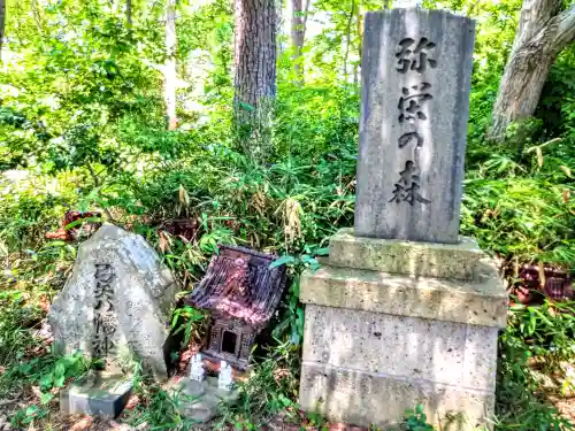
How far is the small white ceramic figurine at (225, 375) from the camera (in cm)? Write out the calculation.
Opposite edges: (226, 361), (224, 390)
Actual size ≈ 18.7 cm
Size in pixels = √((226 - 224)² + (390 - 361)²) = 29 px
Focal length ≈ 380 px
Depth = focal length × actual size / size in pixels = 380 × 18.7 / 29 = 245.0 cm
